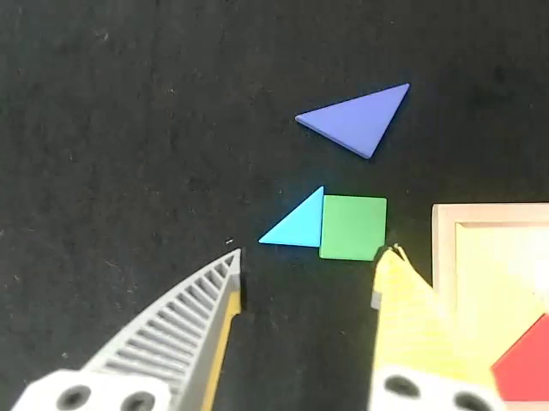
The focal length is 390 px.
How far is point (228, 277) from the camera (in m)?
0.11
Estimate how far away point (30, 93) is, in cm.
22.3
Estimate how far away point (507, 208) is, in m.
0.22
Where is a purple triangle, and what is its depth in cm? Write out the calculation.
Location: (356, 119)
Edge pixels: (351, 99), (369, 158)
Apparent span = √((369 − 351)² + (158 − 99)²) = 62 px
True span ≈ 3.4 cm
Distance from the camera = focal length × true span ÷ apparent span = 390 × 3.4 ÷ 62 = 21.4 cm
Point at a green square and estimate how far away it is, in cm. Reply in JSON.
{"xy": [352, 228], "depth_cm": 21.1}
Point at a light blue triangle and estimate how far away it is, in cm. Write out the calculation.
Location: (297, 226)
Edge pixels: (290, 213), (318, 246)
Apparent span = √((318 − 290)² + (246 − 213)²) = 43 px
True span ≈ 2.4 cm
Distance from the camera = focal length × true span ÷ apparent span = 390 × 2.4 ÷ 43 = 21.8 cm
